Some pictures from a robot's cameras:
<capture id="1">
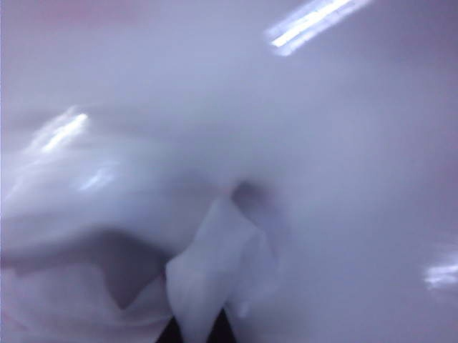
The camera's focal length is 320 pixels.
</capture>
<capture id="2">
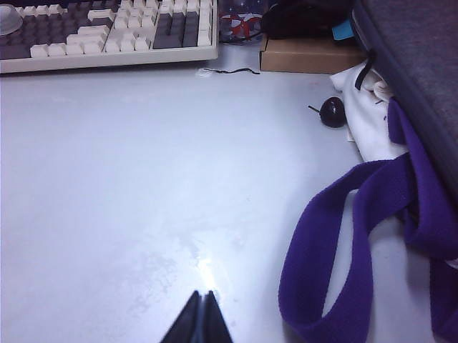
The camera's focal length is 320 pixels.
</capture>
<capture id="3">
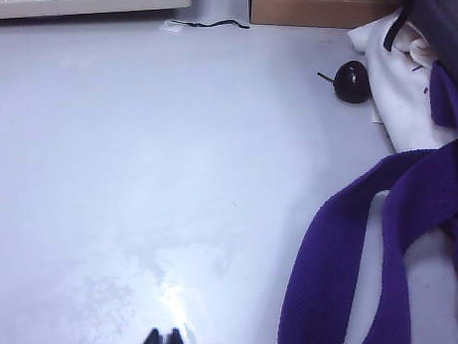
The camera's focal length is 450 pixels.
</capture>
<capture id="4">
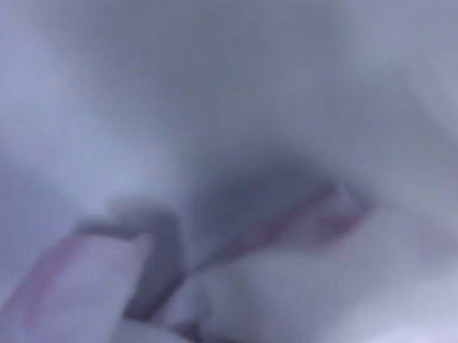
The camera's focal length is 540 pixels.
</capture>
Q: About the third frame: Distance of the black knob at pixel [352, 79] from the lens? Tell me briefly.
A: About 13.3 inches.
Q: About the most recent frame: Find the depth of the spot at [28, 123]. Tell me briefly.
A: About 3.4 inches from the camera.
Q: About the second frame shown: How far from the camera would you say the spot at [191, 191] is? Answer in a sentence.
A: That's 11.4 inches.
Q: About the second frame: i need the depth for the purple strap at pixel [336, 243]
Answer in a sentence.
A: The purple strap at pixel [336, 243] sits about 9.8 inches away.
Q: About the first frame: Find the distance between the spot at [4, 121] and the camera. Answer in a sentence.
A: That's 3.9 inches.
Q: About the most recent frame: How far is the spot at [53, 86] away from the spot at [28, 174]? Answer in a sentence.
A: It's about 0.6 inches.
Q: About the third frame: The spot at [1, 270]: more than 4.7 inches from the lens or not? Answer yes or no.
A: Yes
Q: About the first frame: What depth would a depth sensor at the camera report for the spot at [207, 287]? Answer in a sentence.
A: That's 3.8 inches.
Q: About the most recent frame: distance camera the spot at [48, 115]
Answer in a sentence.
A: I'd estimate 3.4 inches.
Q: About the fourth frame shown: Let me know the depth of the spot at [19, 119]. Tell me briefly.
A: Roughly 3.4 inches from the viewpoint.
